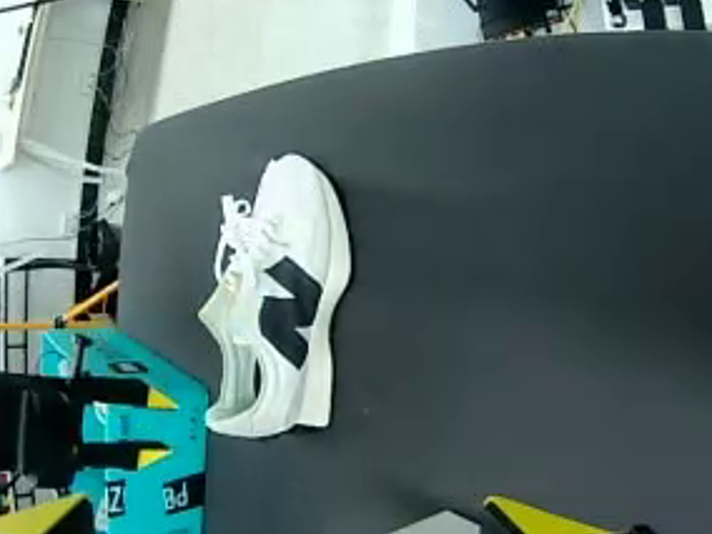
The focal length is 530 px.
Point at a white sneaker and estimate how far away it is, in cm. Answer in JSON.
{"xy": [282, 269], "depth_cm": 50.1}
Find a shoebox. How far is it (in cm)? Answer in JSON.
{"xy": [154, 507], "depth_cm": 70.8}
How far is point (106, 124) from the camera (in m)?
3.369
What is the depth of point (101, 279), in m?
3.162
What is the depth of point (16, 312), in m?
3.157
